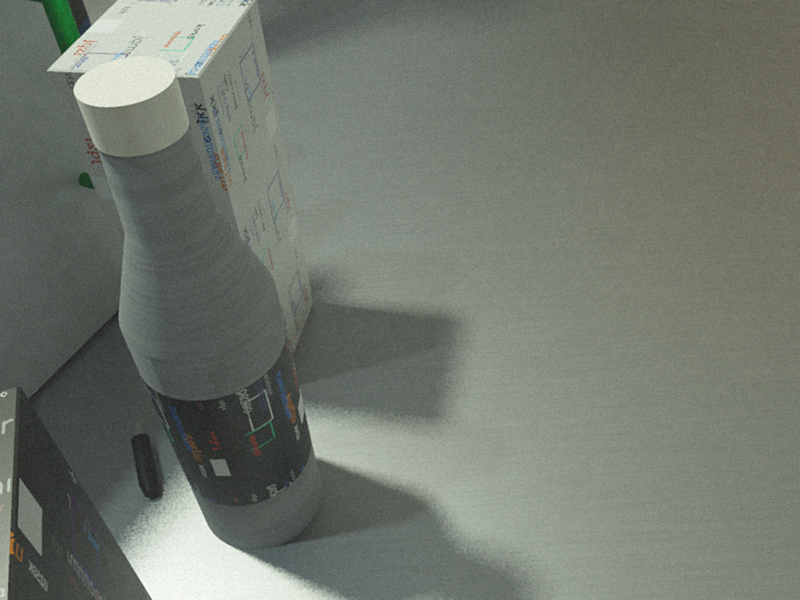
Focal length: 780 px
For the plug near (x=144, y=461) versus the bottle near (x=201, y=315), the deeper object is the plug.
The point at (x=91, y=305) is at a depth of 473 mm.
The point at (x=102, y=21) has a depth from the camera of 348 mm.
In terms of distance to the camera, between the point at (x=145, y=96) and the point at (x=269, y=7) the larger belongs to the point at (x=269, y=7).
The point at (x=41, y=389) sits 455 mm from the camera.
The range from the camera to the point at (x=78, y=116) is 333 mm.
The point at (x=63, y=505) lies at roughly 256 mm from the camera.
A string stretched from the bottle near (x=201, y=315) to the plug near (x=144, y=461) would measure 165 mm.
